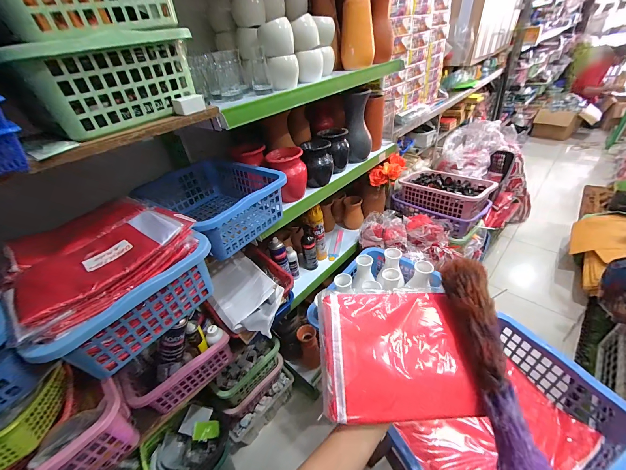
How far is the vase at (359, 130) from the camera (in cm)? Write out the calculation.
Edge pixels: (357, 88), (359, 162)
Physical size ≈ 30.3 cm
Size in pixels = sqrt((359 - 357)^2 + (162 - 88)^2) = 74 px
Focal length ≈ 270 px
Depth = focal length * physical size / size in pixels = 270 * 30.3 / 74 = 110.6 cm
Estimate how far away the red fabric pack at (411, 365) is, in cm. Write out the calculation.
Edge pixels: (322, 395), (478, 395)
Physical size ≈ 24.4 cm
Size in pixels = 478 - 322 = 156 px
Depth = focal length * physical size / size in pixels = 270 * 24.4 / 156 = 42.2 cm
